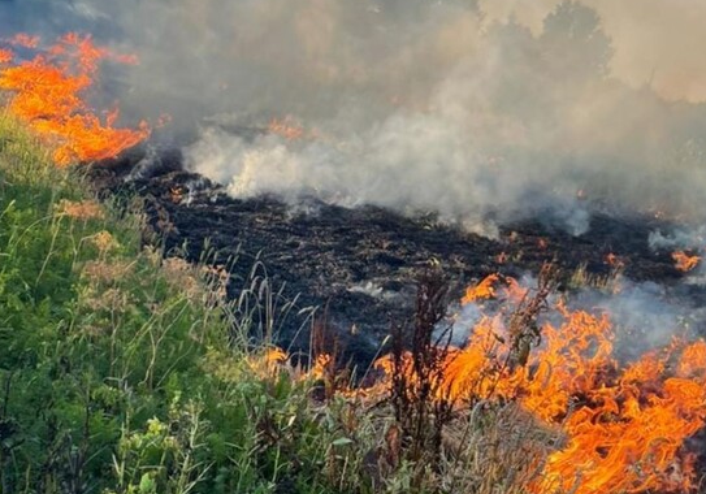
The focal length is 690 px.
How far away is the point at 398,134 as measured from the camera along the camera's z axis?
57.0 feet

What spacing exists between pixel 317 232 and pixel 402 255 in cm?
141

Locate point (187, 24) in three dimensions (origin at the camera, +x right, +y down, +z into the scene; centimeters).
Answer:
(-629, -850, 2620)

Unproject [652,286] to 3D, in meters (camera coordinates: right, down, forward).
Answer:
(4.90, 0.65, 11.31)

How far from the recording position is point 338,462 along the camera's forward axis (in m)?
3.61

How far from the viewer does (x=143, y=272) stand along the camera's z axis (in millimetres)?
5614

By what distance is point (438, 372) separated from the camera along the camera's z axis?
3521mm

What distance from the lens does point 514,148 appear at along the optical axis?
19.6 metres

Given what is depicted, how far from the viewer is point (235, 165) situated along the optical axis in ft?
42.6

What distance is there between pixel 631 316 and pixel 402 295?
130 inches

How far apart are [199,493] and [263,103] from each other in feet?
58.3

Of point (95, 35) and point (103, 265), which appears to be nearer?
point (103, 265)

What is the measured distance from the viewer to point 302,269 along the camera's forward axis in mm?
9461

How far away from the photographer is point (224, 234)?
10.2 meters

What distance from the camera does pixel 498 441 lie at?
3.33 meters

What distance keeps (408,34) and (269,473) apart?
2982 cm

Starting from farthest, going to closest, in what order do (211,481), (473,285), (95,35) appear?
1. (95,35)
2. (473,285)
3. (211,481)

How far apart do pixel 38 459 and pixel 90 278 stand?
2164mm

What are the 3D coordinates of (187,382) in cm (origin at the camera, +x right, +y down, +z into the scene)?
(-99, 81, 412)

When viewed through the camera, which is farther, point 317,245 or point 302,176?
point 302,176

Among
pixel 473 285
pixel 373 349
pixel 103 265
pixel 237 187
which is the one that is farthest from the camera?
pixel 237 187

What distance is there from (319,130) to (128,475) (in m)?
15.3

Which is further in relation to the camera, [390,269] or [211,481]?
[390,269]
